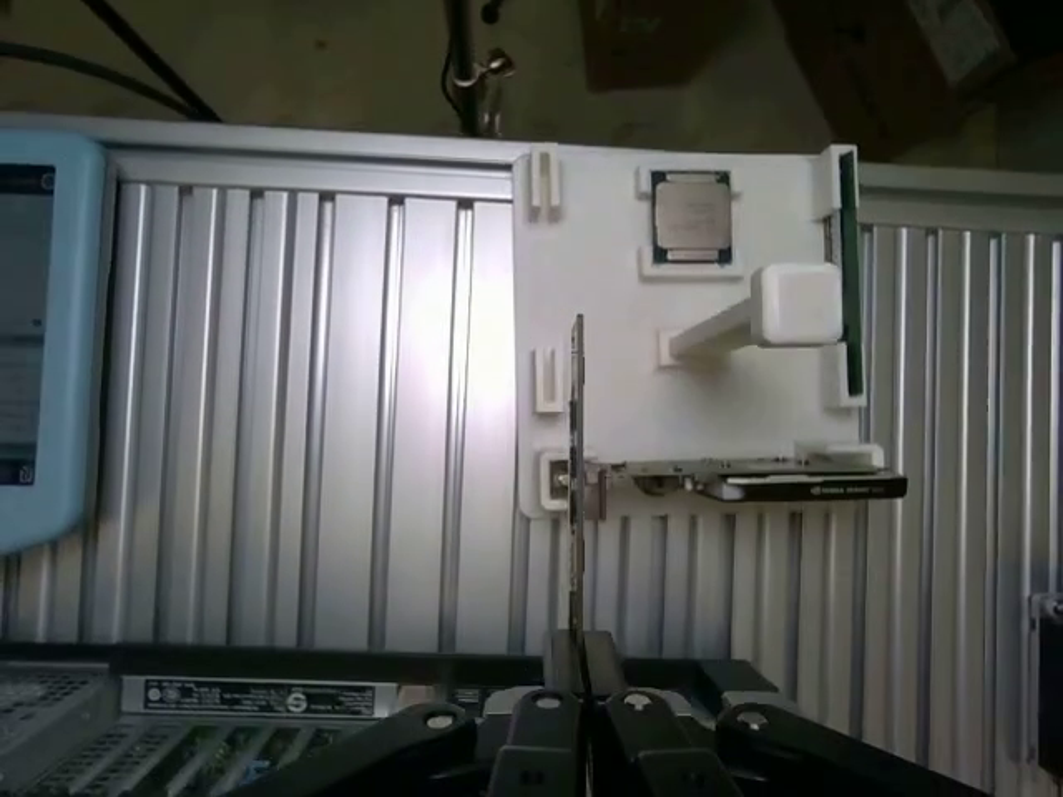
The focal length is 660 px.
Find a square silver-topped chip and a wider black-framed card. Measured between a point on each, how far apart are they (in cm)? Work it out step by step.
Square silver-topped chip: at (690, 218), depth ≈ 36.1 cm
Wider black-framed card: at (798, 485), depth ≈ 29.8 cm
Difference across the image ≈ 14.4 cm
Depth difference = 36.1 - 29.8 = 6.3 cm
Distance = sqrt(difference across the image^2 + depth difference^2) = sqrt(14.4^2 + 6.3^2) = 15.7 cm
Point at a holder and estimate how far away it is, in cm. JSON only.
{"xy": [598, 248], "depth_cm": 37.0}
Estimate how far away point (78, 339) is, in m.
0.330
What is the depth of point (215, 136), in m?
0.368
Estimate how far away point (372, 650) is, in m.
0.356
